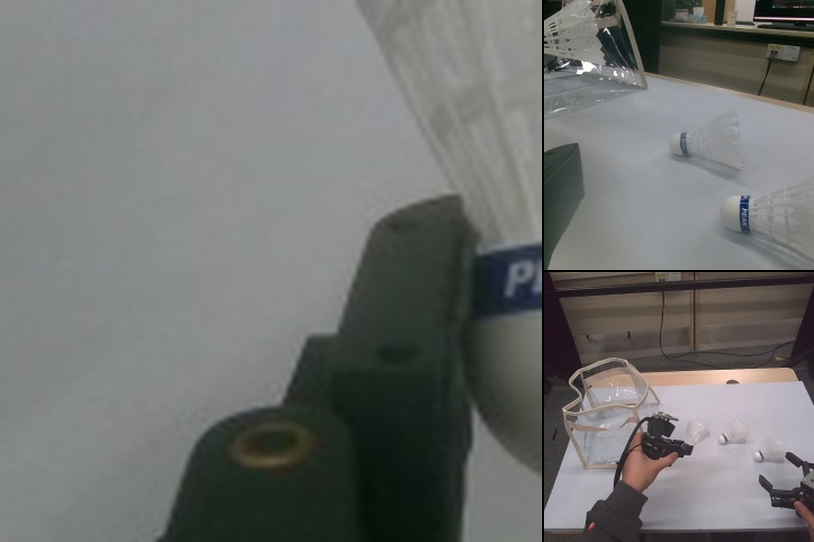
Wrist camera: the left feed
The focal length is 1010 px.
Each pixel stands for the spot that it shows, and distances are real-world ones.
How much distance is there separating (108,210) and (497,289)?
0.15m

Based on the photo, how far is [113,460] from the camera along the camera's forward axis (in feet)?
0.67

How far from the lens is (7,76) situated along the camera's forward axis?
0.23m

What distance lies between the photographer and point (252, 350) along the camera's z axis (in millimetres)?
214

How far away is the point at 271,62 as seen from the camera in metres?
0.24

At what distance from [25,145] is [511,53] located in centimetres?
16.6

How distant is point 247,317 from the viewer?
21.7 cm

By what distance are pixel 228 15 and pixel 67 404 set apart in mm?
97

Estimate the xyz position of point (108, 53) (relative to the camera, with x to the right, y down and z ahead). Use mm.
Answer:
(-35, -49, 235)

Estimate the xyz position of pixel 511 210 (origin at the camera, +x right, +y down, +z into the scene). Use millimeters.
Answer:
(19, -5, 79)

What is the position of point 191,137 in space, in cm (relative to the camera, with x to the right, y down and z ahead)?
(-1.6, -3.0, 23.0)

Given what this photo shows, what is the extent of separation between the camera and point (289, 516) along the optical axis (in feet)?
0.22

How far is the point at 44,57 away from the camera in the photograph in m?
0.23

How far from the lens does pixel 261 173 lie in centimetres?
22.8

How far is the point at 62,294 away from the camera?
21.6 centimetres
